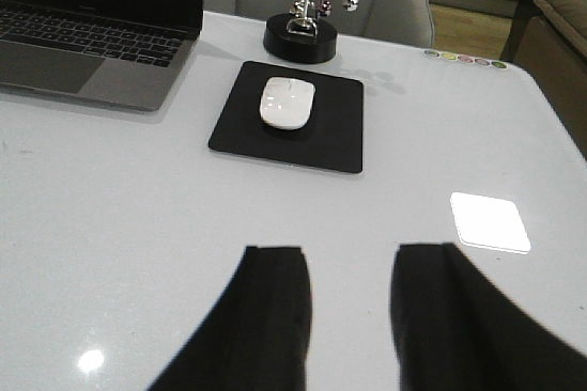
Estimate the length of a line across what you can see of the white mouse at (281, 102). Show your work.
Real size ~ 5.7 cm
Opposite edges: (261, 98), (310, 108)
Size in the image = sqrt((310 - 261)**2 + (108 - 98)**2) = 50 px
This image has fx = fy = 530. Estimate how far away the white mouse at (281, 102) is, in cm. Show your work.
Depth = focal length * real size / size in the image = 530 * 5.7 / 50 = 60.4 cm
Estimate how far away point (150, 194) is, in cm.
47.4
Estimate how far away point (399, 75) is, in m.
0.762
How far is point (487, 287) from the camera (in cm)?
8.8
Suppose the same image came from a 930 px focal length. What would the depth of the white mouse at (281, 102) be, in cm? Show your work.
Depth = focal length * real size / size in the image = 930 * 5.7 / 50 = 106.0 cm
